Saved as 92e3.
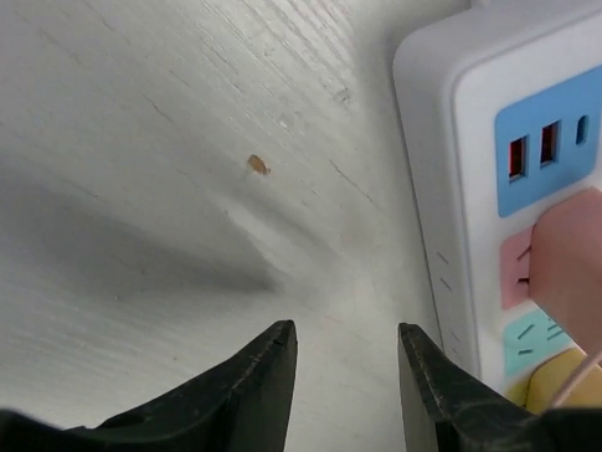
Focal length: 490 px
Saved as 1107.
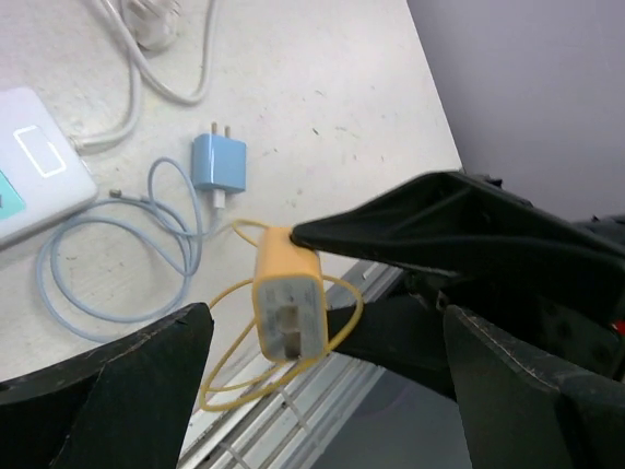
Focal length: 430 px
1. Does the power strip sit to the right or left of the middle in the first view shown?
Right
